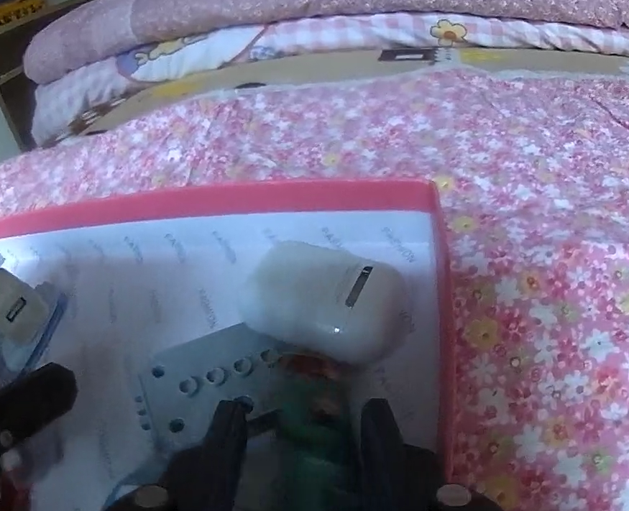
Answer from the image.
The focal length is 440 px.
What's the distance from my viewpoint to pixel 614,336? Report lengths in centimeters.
14.1 cm
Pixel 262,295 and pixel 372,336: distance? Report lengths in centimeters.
4.0 cm
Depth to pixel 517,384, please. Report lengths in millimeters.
140 mm
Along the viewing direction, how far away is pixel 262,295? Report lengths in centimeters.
14.9 cm
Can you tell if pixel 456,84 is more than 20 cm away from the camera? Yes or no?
yes
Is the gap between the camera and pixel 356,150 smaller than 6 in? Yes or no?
no
